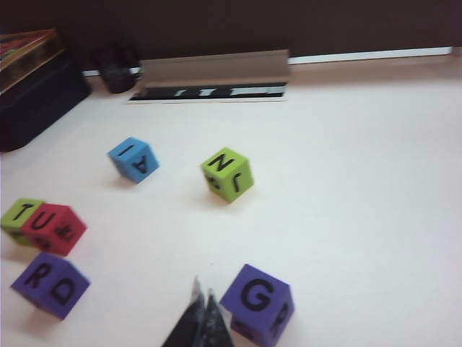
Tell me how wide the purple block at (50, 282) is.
Something like 0.069 metres.
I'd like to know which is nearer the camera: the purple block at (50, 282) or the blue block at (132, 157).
The purple block is the nearer one.
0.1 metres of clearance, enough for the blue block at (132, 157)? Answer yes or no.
yes
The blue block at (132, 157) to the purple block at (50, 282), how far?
I get 0.216 metres.
